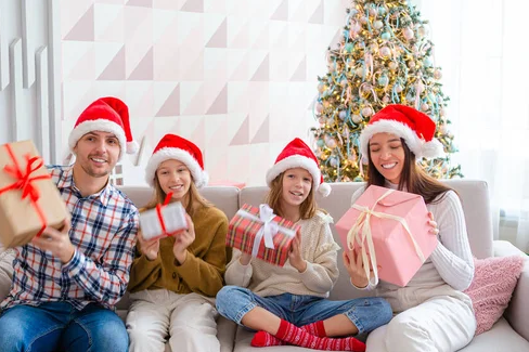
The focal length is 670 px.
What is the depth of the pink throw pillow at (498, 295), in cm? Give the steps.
Edge pixels: (501, 257), (476, 335)
Physical size ≈ 30.5 cm
Apparent size = √((501 − 476)² + (335 − 257)²) = 82 px
Distance from the camera = focal length × physical size ÷ apparent size = 670 × 30.5 ÷ 82 = 249.2 cm
